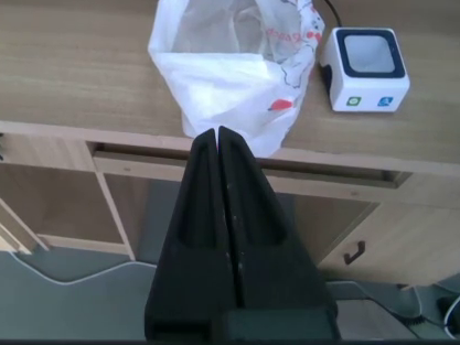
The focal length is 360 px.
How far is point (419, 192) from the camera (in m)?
0.534
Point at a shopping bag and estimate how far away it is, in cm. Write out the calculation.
Position in the image: (231, 41)
Edges: (154, 23), (311, 68)
Apparent size = sqrt((311 - 154)^2 + (68 - 23)^2) = 163 px
Physical size ≈ 21.7 cm
Depth = focal length * physical size / apparent size = 360 * 21.7 / 163 = 47.9 cm
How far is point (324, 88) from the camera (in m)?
0.514
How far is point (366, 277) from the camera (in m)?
0.908
